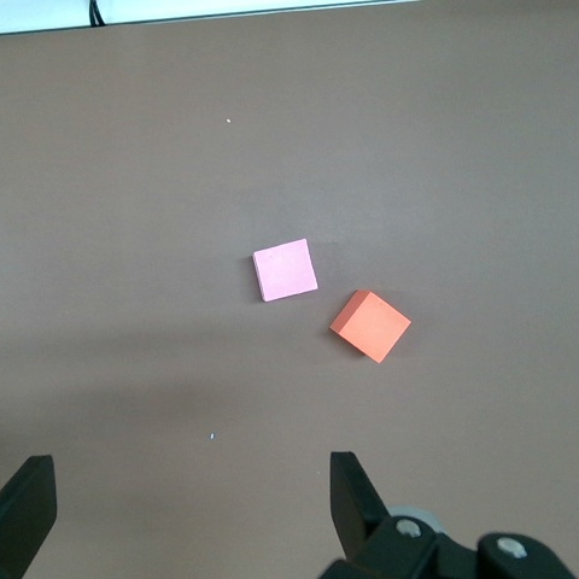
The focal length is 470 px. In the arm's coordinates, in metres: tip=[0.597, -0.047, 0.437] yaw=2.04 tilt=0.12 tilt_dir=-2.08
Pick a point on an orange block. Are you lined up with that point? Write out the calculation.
Orange block: at (369, 322)
Spot straight below the gripper: (234, 330)
Error right in the picture: about 0.158 m
Error up in the picture: about 0.014 m
Picture right, in the arm's axes = (cos(yaw), sin(yaw)) = (cos(2.04), sin(2.04)) = (-0.452, 0.892)
Picture up, in the arm's axes = (-sin(yaw), cos(yaw)) = (-0.892, -0.452)
Move = error right * picture right + error up * picture up = 0.158 * (-0.452, 0.892) + 0.014 * (-0.892, -0.452) = (-0.084, 0.135) m
Target = tip + move = (0.597, -0.047) + (-0.084, 0.135) = (0.513, 0.088) m
Length of the move = sqrt((-0.084)^2 + 0.135^2) = 0.159 m
Lined up (within 0.02 m)? 0.159 >= 0.02, so no
